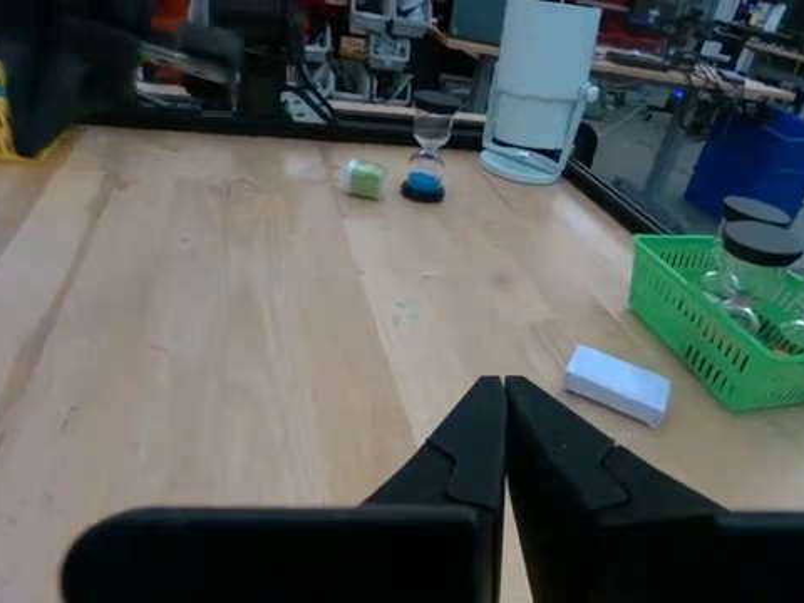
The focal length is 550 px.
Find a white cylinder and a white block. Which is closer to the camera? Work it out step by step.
White cylinder: at (541, 84), depth ≈ 58.9 cm
White block: at (617, 384), depth ≈ 32.8 cm
Compare the depths: 32.8 < 58.9
Closer: white block
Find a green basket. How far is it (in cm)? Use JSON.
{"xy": [756, 319], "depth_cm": 36.1}
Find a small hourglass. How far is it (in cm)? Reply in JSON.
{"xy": [424, 154], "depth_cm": 54.2}
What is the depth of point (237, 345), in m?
0.324
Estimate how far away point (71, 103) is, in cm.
30.0
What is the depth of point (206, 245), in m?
0.412
